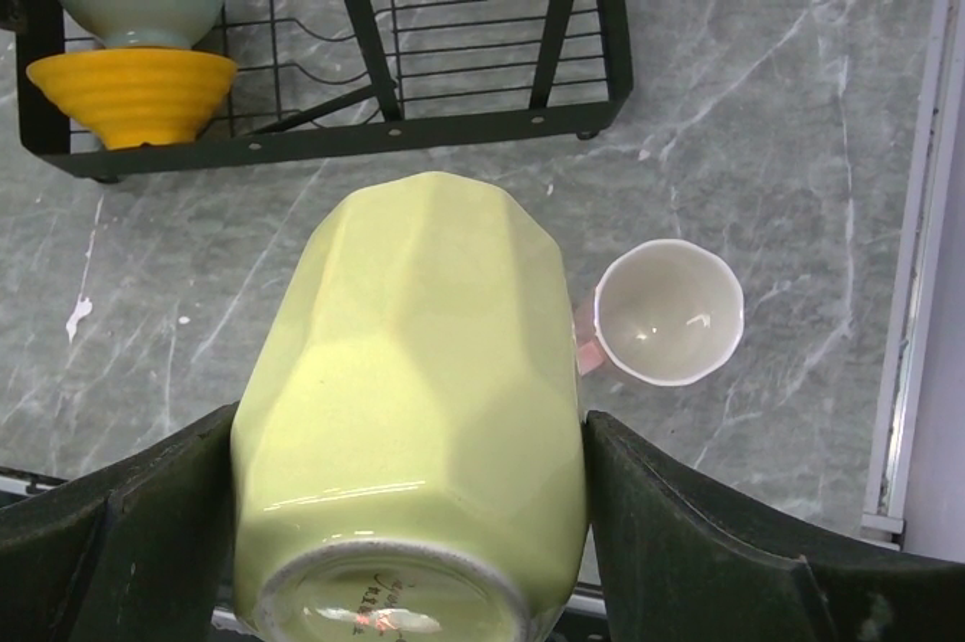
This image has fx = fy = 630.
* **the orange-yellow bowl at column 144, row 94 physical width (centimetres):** 6
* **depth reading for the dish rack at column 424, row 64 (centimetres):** 48
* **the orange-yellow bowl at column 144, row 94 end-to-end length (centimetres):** 11
